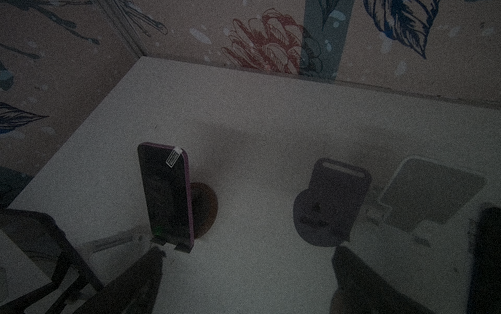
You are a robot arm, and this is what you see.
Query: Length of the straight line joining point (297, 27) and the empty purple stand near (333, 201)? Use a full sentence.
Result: In the real scene, point (297, 27) and the empty purple stand near (333, 201) are separated by 34.3 cm, point to point.
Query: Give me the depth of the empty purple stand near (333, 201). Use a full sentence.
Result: Along the camera's viewing axis, the empty purple stand near (333, 201) is 21.0 cm out.
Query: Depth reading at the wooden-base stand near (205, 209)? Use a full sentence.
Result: From where the picture was taken, the wooden-base stand near (205, 209) is about 30.3 cm away.
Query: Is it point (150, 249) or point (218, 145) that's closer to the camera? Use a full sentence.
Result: In the comparison between point (150, 249) and point (218, 145), the closer to the camera is point (150, 249).
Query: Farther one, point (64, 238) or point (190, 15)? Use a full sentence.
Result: Of the pair point (64, 238) and point (190, 15), the one farther out is point (190, 15).
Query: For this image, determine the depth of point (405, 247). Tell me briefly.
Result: Point (405, 247) is at a depth of 23.9 cm.
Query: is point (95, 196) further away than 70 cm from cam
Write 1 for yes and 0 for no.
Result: 0
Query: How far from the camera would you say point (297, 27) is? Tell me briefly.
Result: The camera sees point (297, 27) at a depth of 37.1 cm.
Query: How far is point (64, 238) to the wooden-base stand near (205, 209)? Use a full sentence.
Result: Measured in 3D, the distance from point (64, 238) to the wooden-base stand near (205, 209) is 16.9 cm.
